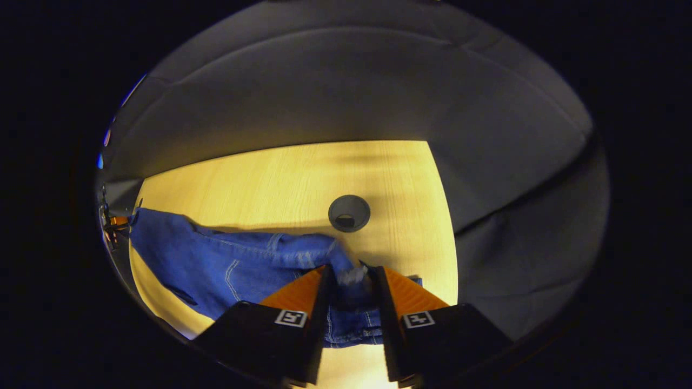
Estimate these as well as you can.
Query: Of the point at (x=284, y=174) and the point at (x=494, y=220), which lies nearer to the camera?
Result: the point at (x=284, y=174)
